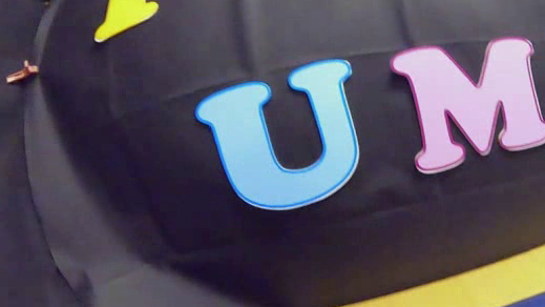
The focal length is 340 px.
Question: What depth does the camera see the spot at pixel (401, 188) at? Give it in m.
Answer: The distance between the lens and the spot at pixel (401, 188) is 0.598m.

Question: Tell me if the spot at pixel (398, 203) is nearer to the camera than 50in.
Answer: yes

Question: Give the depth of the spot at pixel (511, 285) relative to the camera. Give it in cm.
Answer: The z-distance from the camera to the spot at pixel (511, 285) is 51.2cm.

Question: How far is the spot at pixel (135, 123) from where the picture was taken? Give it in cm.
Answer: The spot at pixel (135, 123) has a depth from the camera of 67.3cm.

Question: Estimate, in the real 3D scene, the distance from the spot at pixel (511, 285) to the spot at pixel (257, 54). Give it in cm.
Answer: The straight-line distance between the spot at pixel (511, 285) and the spot at pixel (257, 54) is 74.8cm.

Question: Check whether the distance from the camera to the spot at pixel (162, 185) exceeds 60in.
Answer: no

